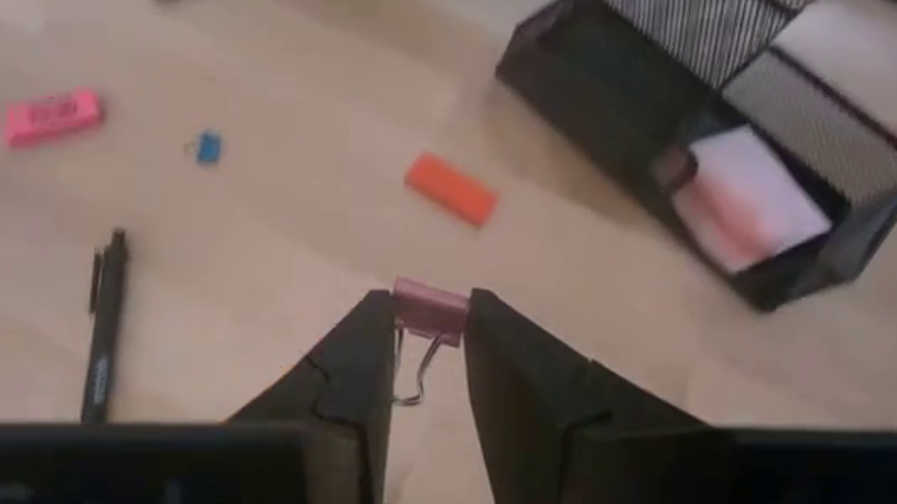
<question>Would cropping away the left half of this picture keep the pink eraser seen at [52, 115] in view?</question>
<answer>No</answer>
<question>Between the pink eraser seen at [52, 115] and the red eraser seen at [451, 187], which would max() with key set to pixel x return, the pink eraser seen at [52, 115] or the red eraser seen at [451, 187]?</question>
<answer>The red eraser</answer>
